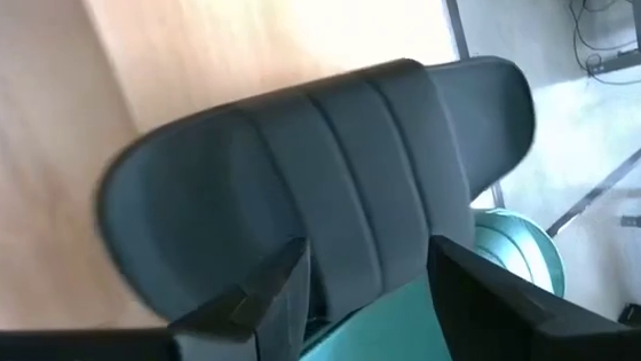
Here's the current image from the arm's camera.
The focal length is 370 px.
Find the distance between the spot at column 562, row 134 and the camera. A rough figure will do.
7 feet
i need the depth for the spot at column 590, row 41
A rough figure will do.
8 feet
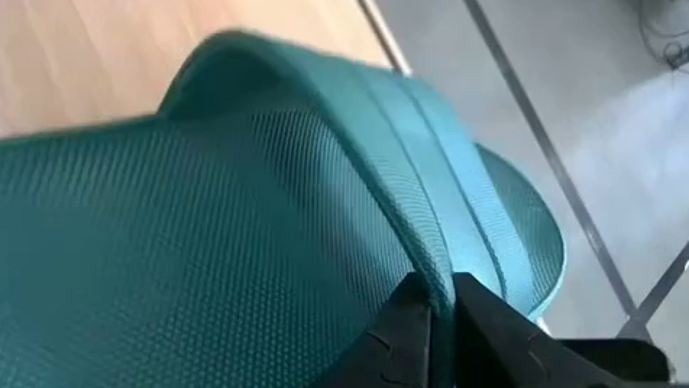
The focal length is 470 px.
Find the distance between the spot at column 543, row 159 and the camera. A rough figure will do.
6 feet
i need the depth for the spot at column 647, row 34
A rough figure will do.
8 feet
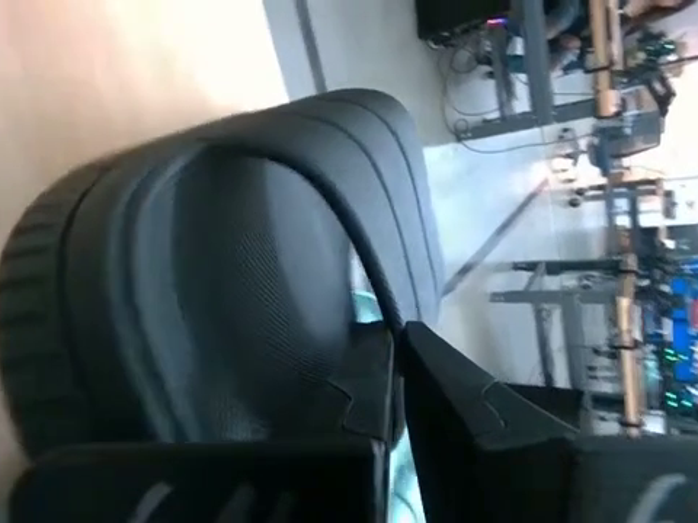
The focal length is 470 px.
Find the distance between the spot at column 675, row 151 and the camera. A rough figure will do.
12 feet
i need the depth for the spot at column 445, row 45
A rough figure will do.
9 feet
